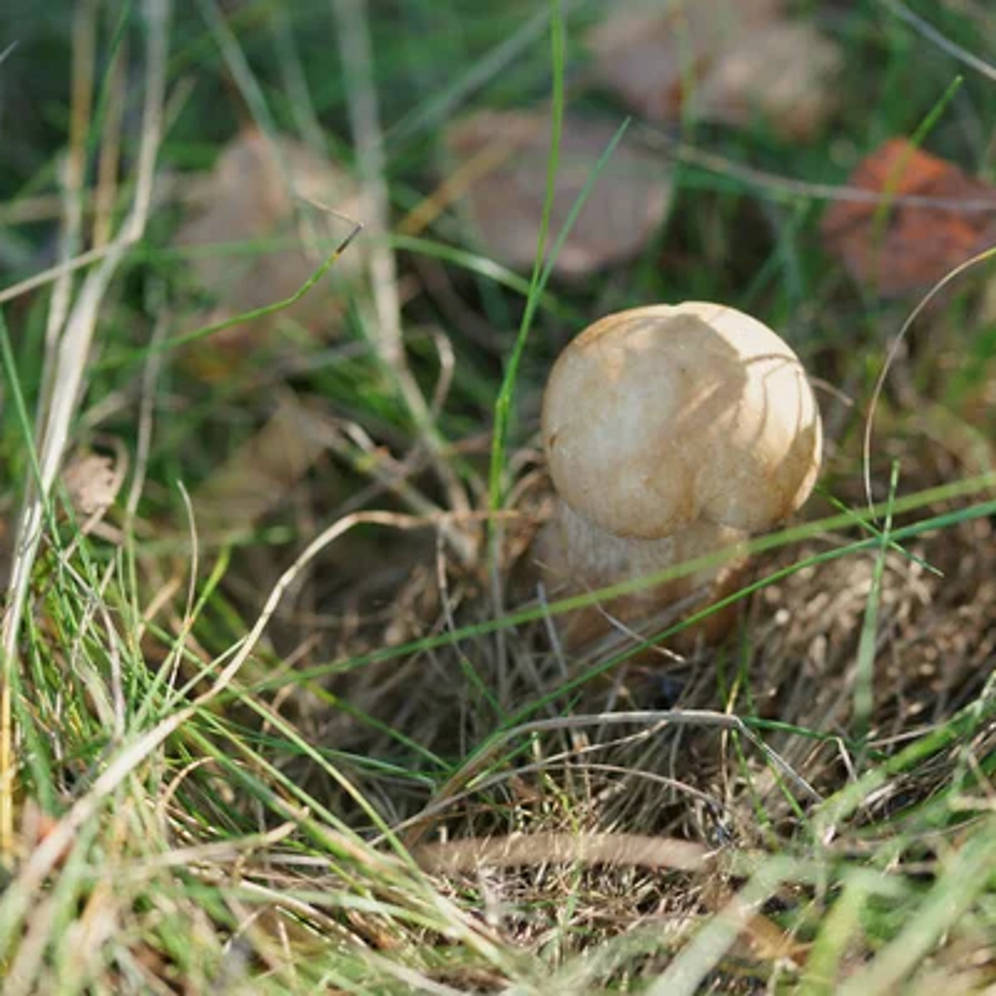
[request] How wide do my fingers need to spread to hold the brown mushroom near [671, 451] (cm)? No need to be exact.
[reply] 4 centimeters, roughly.
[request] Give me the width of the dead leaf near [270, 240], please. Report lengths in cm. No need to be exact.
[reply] 4 centimeters wide.
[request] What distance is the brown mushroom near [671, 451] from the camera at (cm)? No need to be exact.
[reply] It's roughly 27 centimeters from the lens.
